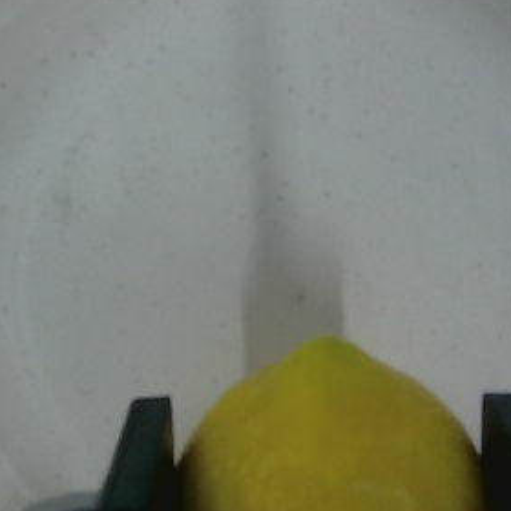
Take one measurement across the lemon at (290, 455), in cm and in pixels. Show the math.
Actual size ≈ 4.9 cm
Edge pixels: (183, 455), (475, 455)
Size in the image = 475 − 183 = 292 px
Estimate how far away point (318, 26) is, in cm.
17.4
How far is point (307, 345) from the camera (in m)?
0.154
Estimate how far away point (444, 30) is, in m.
0.175
